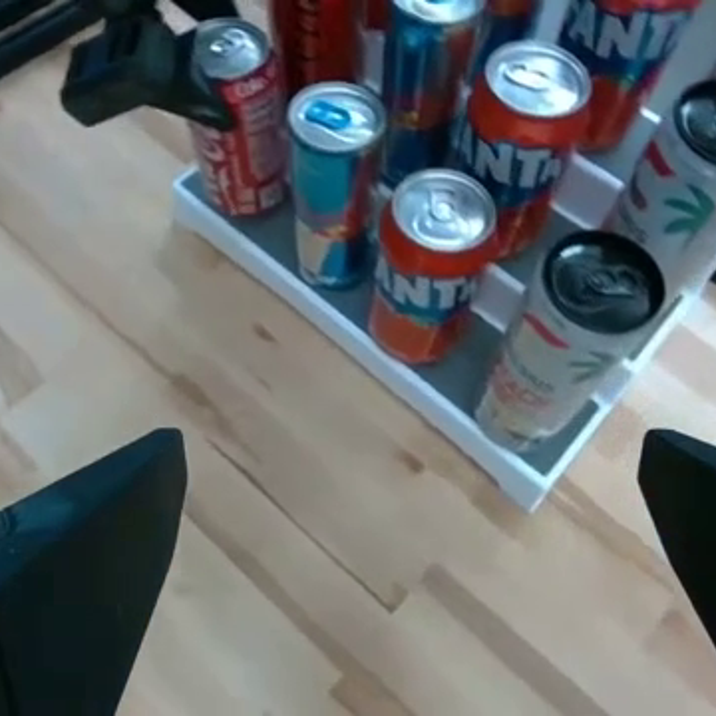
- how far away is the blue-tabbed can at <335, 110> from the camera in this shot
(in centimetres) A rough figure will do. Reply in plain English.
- Along the camera's viewing axis, the blue-tabbed can at <335, 110> is 35 centimetres out.
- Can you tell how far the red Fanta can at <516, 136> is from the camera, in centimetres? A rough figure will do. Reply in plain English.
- The estimated depth of the red Fanta can at <516, 136> from the camera is 33 centimetres.
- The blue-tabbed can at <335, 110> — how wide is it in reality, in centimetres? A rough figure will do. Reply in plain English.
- The breadth of the blue-tabbed can at <335, 110> is about 5 centimetres.
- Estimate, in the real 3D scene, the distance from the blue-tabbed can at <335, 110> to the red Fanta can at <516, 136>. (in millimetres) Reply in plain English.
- The direct distance between the blue-tabbed can at <335, 110> and the red Fanta can at <516, 136> works out to 98 millimetres.
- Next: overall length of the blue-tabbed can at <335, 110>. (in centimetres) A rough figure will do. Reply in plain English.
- Along its longest axis, the blue-tabbed can at <335, 110> measures 13 centimetres.
